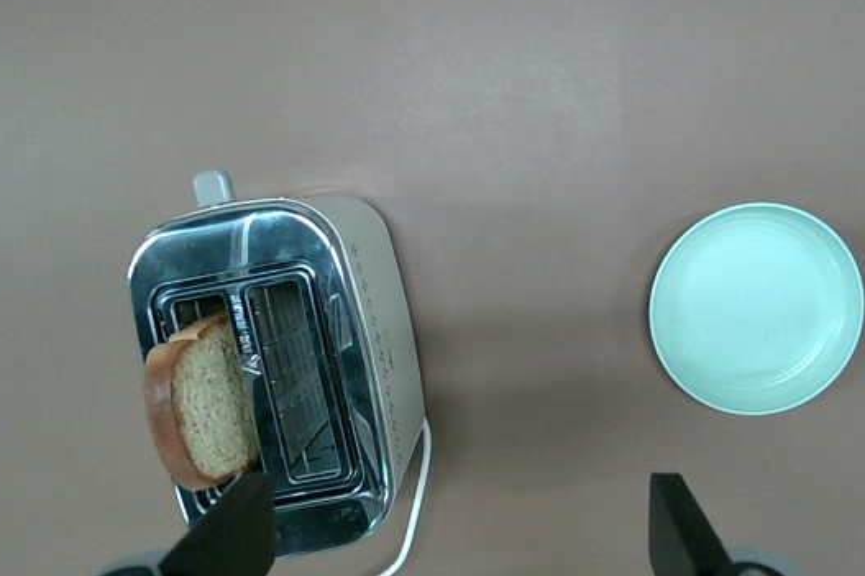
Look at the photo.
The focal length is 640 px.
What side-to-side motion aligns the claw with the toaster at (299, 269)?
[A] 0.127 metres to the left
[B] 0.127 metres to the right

[A] 0.127 metres to the left

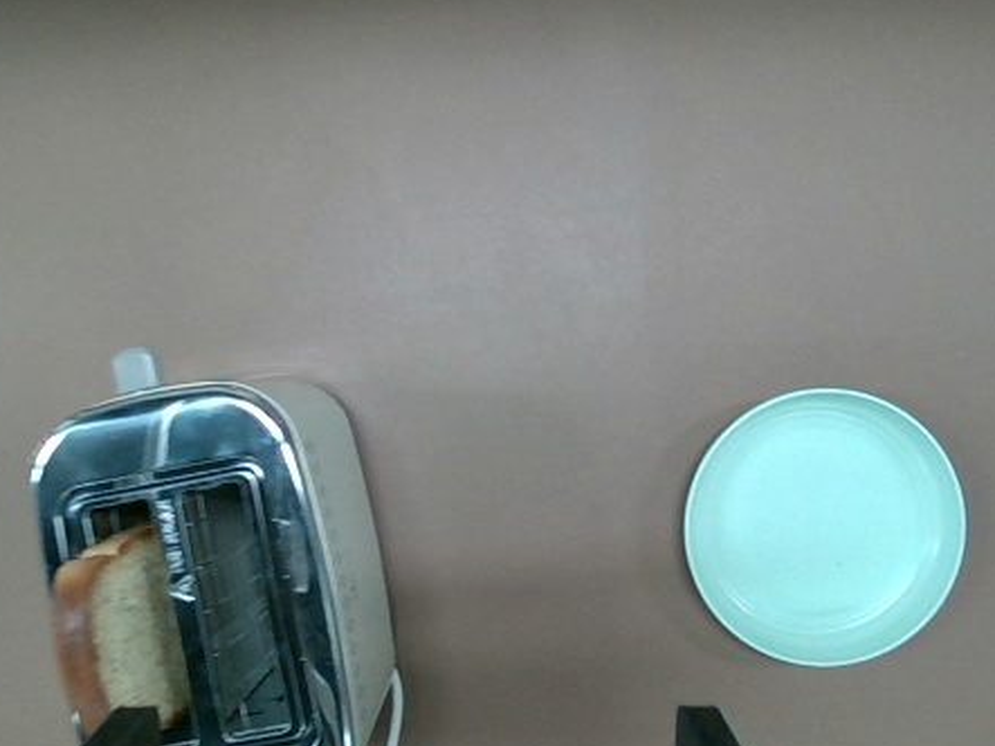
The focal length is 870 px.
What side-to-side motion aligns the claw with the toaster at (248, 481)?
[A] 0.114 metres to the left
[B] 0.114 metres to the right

[A] 0.114 metres to the left

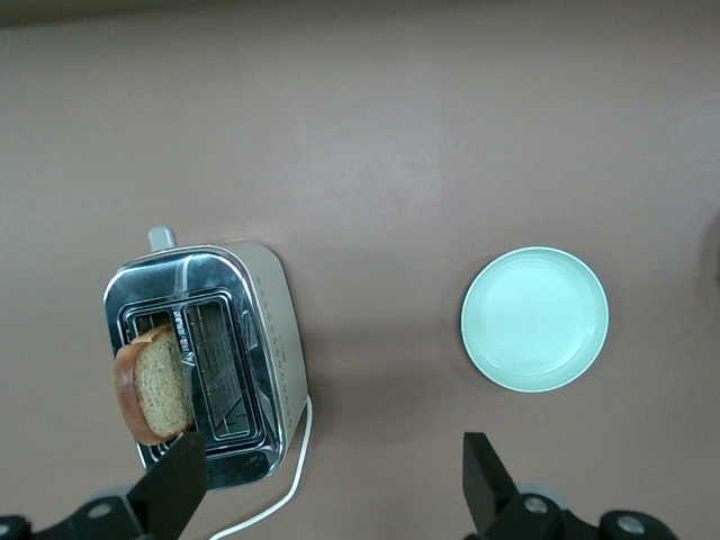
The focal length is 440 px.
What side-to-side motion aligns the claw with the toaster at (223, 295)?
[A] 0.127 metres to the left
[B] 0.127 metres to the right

[A] 0.127 metres to the left

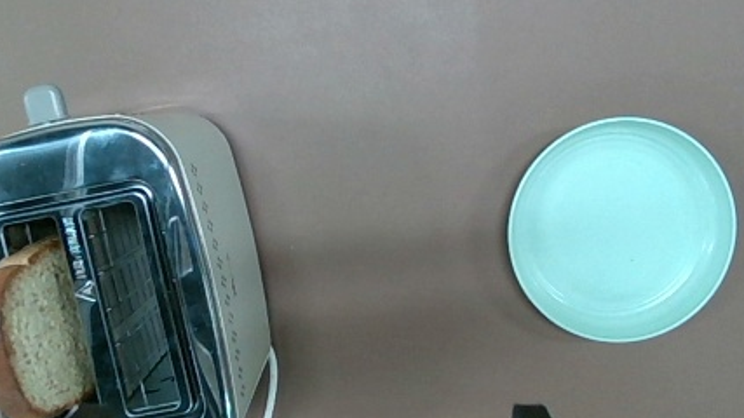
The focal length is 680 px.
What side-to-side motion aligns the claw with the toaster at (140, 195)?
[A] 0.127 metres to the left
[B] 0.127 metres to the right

[A] 0.127 metres to the left

